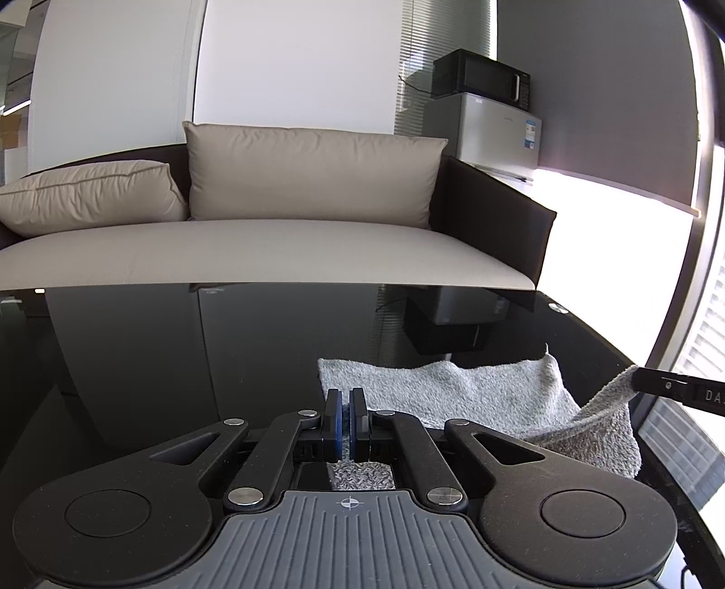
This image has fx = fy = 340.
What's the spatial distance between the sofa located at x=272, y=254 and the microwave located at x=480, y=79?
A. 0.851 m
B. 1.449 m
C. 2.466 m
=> B
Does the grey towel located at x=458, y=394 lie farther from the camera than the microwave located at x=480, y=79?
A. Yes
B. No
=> B
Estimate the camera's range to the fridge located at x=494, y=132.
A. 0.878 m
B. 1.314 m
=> B
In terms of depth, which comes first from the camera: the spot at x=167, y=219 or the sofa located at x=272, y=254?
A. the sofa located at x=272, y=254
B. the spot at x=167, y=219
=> A
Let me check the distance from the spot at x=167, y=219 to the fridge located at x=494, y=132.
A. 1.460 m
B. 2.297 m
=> A
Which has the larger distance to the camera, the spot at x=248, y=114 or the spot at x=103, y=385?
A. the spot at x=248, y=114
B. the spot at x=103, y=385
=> A
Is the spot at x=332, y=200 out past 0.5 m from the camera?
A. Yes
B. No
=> A
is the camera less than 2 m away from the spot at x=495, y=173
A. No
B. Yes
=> B
